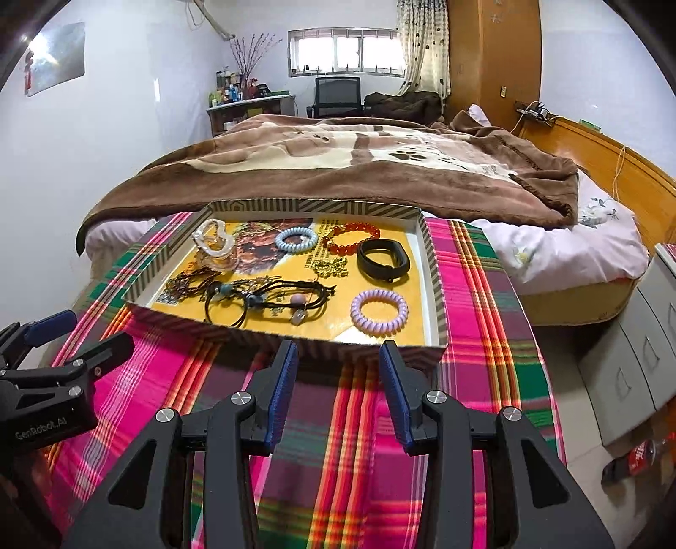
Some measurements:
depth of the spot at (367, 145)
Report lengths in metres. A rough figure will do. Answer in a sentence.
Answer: Relative to the camera, the spot at (367, 145) sits at a depth of 0.93 m.
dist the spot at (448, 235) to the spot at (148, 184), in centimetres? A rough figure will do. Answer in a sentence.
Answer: Between the spot at (448, 235) and the spot at (148, 184), the distance is 77 cm.
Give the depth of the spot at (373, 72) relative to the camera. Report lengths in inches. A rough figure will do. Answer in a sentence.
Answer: The z-distance from the camera to the spot at (373, 72) is 74 in.
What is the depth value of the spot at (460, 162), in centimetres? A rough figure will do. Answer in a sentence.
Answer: Relative to the camera, the spot at (460, 162) sits at a depth of 85 cm.
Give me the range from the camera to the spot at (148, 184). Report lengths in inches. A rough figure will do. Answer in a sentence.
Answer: Looking through the camera, the spot at (148, 184) is about 22 in away.
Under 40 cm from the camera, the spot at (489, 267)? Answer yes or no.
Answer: yes
